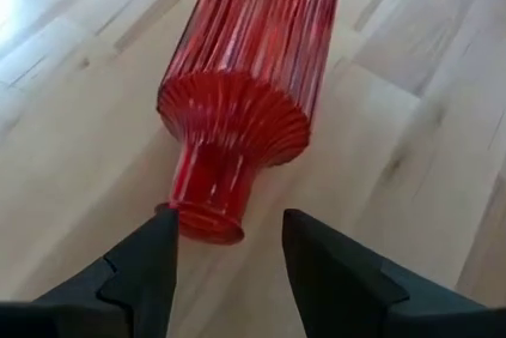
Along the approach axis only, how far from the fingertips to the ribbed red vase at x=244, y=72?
roughly 0.8 inches
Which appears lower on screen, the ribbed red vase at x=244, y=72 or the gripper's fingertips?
the gripper's fingertips
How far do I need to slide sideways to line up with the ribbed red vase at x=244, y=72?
0.1 inches to the right
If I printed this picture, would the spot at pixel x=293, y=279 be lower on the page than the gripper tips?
yes
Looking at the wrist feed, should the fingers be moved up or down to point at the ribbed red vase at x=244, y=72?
up
